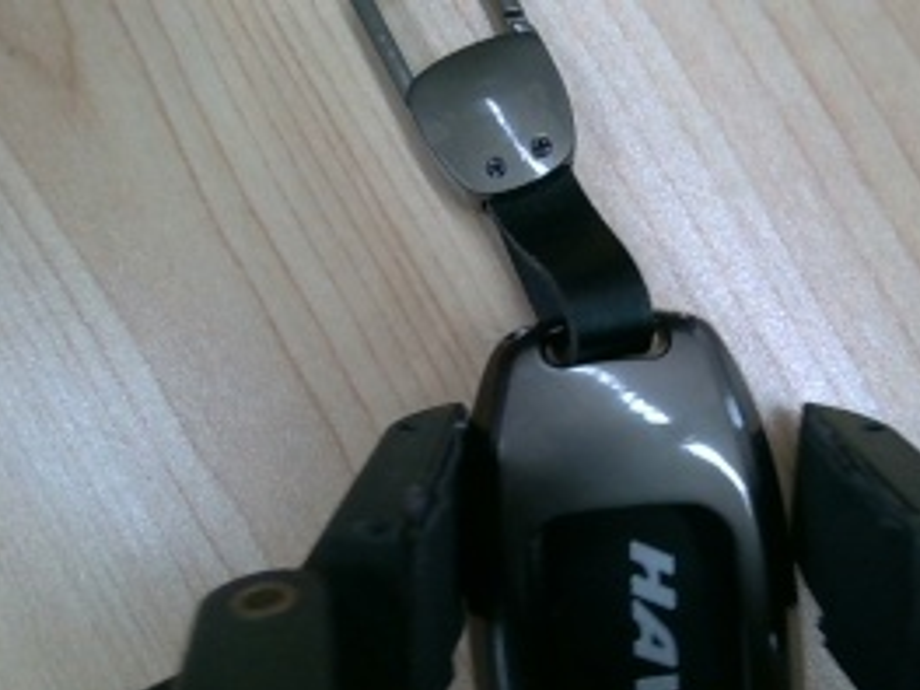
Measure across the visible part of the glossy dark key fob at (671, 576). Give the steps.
Real size ≈ 3.5 cm
Endpoints: (477, 576), (788, 576)
Apparent size = 788 − 477 = 311 px
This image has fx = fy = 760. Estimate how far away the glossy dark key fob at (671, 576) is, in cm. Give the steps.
Distance from the camera = focal length × real size / apparent size = 760 × 3.5 / 311 = 8.6 cm
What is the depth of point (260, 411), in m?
0.111
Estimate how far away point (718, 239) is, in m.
0.110
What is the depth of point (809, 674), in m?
0.103
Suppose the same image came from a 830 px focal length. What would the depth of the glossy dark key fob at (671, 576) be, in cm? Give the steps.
Distance from the camera = focal length × real size / apparent size = 830 × 3.5 / 311 = 9.3 cm
